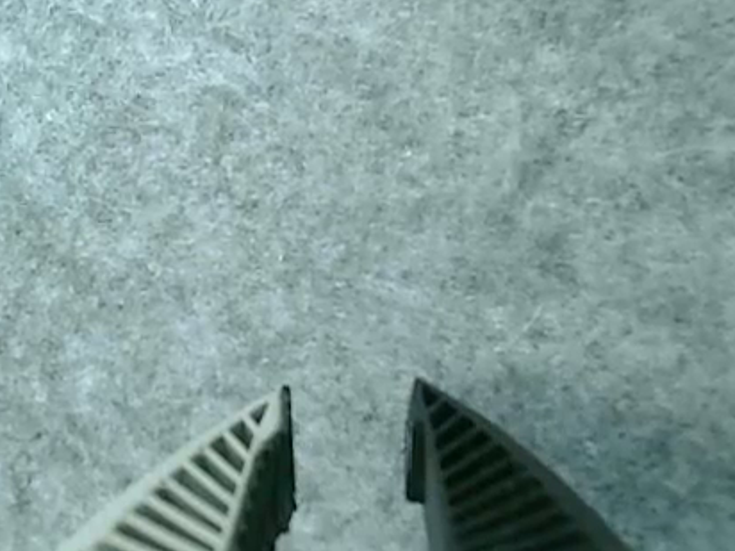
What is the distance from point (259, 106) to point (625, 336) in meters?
0.089

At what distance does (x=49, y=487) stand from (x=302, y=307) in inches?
2.66

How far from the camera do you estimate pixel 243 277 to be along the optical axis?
0.552 feet

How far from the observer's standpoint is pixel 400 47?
0.166 m

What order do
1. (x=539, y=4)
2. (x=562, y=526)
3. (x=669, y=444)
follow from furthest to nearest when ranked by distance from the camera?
(x=539, y=4) > (x=669, y=444) > (x=562, y=526)

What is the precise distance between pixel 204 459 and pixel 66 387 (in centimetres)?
7.8

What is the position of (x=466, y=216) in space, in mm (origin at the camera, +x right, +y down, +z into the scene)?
(19, -11, 156)

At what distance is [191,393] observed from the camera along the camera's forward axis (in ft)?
0.548

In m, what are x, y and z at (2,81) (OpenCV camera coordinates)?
(-0.087, -0.047, 0.195)

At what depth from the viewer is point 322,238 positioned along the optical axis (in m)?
0.164

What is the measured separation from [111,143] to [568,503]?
0.132 metres

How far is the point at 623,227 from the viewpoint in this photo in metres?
0.146

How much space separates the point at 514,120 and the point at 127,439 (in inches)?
4.04

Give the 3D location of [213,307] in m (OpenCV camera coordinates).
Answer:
(-0.032, 0.007, 0.169)

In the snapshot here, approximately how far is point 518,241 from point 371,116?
4.0 centimetres

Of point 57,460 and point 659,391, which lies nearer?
point 659,391

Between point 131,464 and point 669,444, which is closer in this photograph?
point 669,444

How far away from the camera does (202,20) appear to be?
0.182 meters

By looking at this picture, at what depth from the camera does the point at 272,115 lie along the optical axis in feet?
0.567

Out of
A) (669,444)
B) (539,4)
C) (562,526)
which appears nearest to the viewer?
(562,526)

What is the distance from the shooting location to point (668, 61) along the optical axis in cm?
14.9

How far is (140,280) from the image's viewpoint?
0.175 m

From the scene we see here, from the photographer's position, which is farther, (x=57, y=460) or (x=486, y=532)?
(x=57, y=460)
